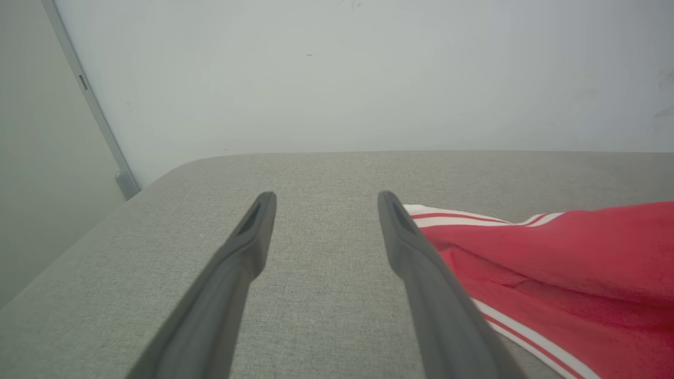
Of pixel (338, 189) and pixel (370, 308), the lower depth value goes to pixel (370, 308).
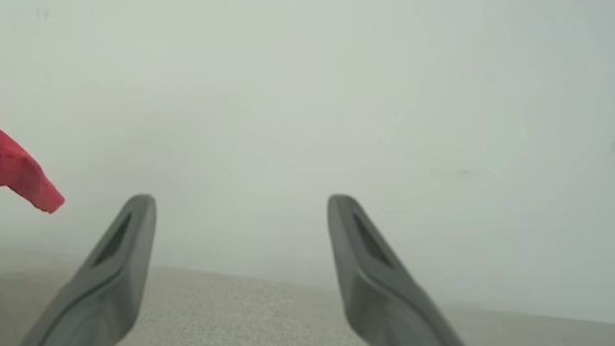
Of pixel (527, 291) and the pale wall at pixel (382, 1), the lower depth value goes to the pale wall at pixel (382, 1).
